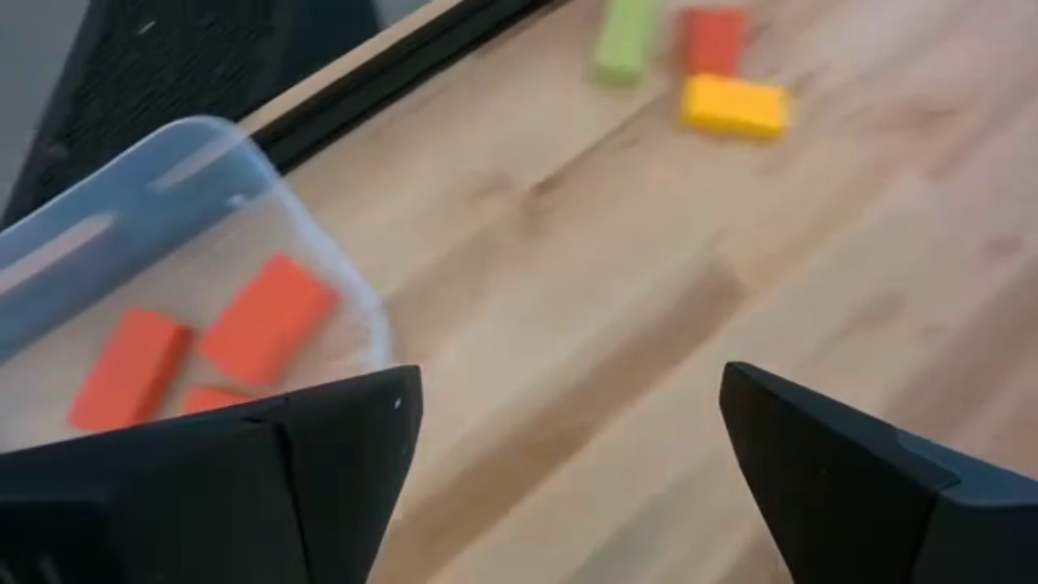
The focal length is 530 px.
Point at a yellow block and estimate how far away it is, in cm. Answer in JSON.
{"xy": [730, 106], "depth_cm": 31.5}
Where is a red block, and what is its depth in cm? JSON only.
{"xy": [716, 25], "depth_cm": 32.1}
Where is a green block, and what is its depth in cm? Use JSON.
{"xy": [628, 26], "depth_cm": 32.3}
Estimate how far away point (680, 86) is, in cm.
33.1
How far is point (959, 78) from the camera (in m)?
0.345
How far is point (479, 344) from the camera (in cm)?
28.8
